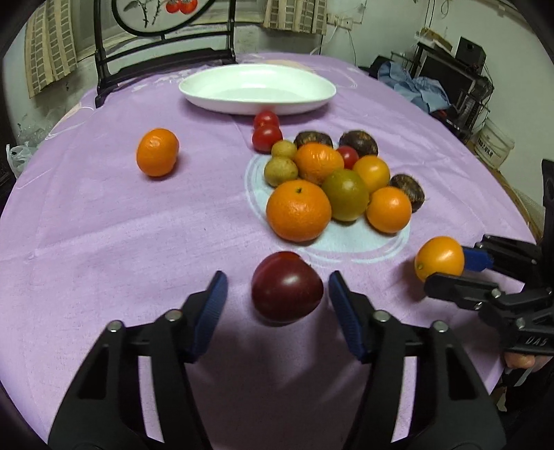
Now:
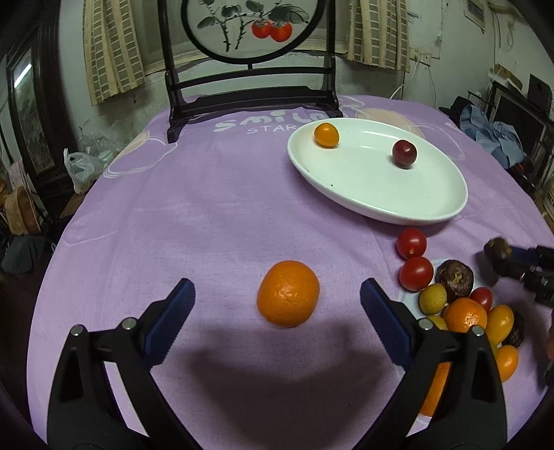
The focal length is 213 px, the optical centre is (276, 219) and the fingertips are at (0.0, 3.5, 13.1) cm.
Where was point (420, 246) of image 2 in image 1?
[270, 121]
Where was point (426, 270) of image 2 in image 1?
[273, 132]
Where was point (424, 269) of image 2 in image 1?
[271, 131]
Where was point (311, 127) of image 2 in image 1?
[204, 73]
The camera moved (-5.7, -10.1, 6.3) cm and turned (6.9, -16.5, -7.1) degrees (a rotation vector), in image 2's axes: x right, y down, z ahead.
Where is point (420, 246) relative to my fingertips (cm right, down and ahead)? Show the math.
Same point in image 1: (270, 121)
Lens distortion: too large to triangulate
Depth by eye ≈ 15.5 cm
Right of the camera ≈ 12.6 cm
Down from the camera ≈ 2.4 cm
Offset = (right, down, depth) - fingertips = (12.6, 2.4, 15.5) - (0.0, 3.5, 13.1) = (12.6, -1.1, 2.4) cm
Between the fingers? no
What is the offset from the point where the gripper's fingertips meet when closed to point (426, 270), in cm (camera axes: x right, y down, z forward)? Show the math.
Same point in image 1: (273, 132)
Lens distortion: too large to triangulate
Depth by eye ≈ 13.7 cm
Right of the camera ≈ 12.0 cm
Down from the camera ≈ 4.1 cm
Offset = (right, down, depth) - fingertips = (12.0, 4.1, 13.7) - (0.0, 3.5, 13.1) = (12.0, 0.6, 0.6) cm
Between the fingers? no
